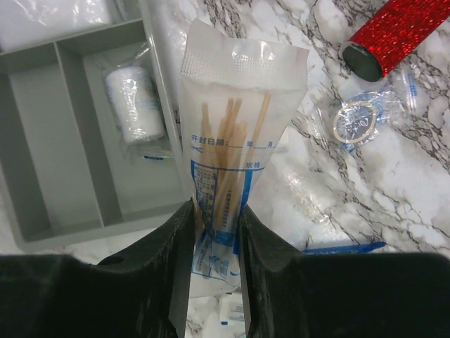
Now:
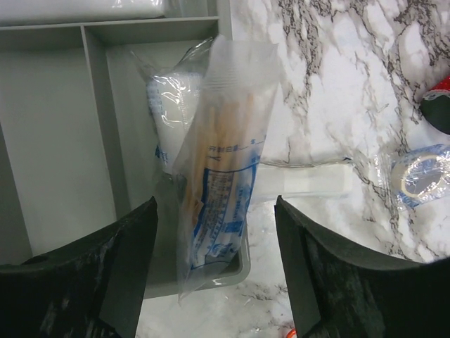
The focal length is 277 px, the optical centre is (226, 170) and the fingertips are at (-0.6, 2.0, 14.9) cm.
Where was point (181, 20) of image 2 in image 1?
[118, 25]
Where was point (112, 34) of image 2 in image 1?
[79, 46]
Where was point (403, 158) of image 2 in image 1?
[339, 110]
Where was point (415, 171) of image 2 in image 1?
[351, 119]
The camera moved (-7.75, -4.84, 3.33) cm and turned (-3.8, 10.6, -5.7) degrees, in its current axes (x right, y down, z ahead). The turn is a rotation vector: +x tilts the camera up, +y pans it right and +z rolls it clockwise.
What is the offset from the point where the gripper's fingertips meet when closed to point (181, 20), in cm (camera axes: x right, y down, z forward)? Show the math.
In image 1: (118, 25)
Lens distortion: small
Corrected for the turn = (118, 25) rotated by (3.8, -10.6, 5.7) degrees = (66, -29)
Disparity in x = 66 - 181 = -115 px
Pixels from centre = 66 - 226 = -160 px
Depth = (focal length * move right - pixels from centre * move ahead) / disparity = (277 * (-7.75) - (-160) * 3.33) / (-115) = (-2146.75 - (-532.8)) / (-115) = -1613.95 / (-115) = 14.0 cm
Right of the camera = (x - centre x) * depth / focal length = (181 - 226) * 14.0 / 277 = -2.3 cm
Down from the camera = (y - centre y) * depth / focal length = (20 - 170) * 14.0 / 277 = -7.6 cm
From the fingertips = (right, down, depth) - fingertips = (-2.3, -7.6, 14.0) - (-0.6, 2.0, 14.9) = (-1.7, -9.6, -0.9) cm
Between the fingers? no
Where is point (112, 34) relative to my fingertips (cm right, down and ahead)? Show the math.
In image 1: (79, 46)
Lens distortion: small
Corrected for the turn = (79, 46) rotated by (3.8, -10.6, 5.7) degrees = (15, -14)
Disparity in x = 15 - 112 = -97 px
Pixels from centre = 15 - 226 = -211 px
Depth = (focal length * move right - pixels from centre * move ahead) / disparity = (277 * (-7.75) - (-211) * 3.33) / (-97) = (-2146.75 - (-702.63)) / (-97) = -1444.12 / (-97) = 14.9 cm
Right of the camera = (x - centre x) * depth / focal length = (112 - 226) * 14.9 / 277 = -6.1 cm
Down from the camera = (y - centre y) * depth / focal length = (34 - 170) * 14.9 / 277 = -7.3 cm
From the fingertips = (right, down, depth) - fingertips = (-6.1, -7.3, 14.9) - (-0.6, 2.0, 14.9) = (-5.5, -9.3, 0.0) cm
Between the fingers? no
